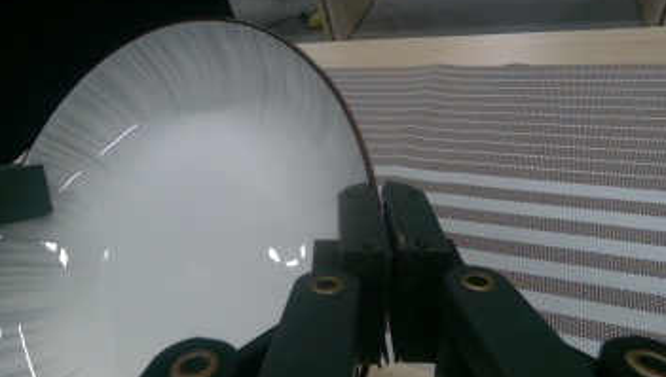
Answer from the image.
From the camera's point of view, which is nearer: the spot at pixel 482,91 or the spot at pixel 74,332?

the spot at pixel 74,332

From the camera's point of view, which is nearer: the spot at pixel 659,55 or the spot at pixel 245,279?

the spot at pixel 245,279

From the camera's point of view, which is nearer: the spot at pixel 454,135 or the spot at pixel 135,288?

the spot at pixel 135,288

Tell me the distance from the viewpoint to the spot at pixel 167,213. [inches] A rough figure will do.

7 in

Please estimate how far the spot at pixel 74,332 lies from the spot at pixel 454,135. [inches] A rough figure will do.

12 in

Checking: how far is the spot at pixel 245,279 from the spot at pixel 482,91 (inches)? A rough figure will do.

12 in

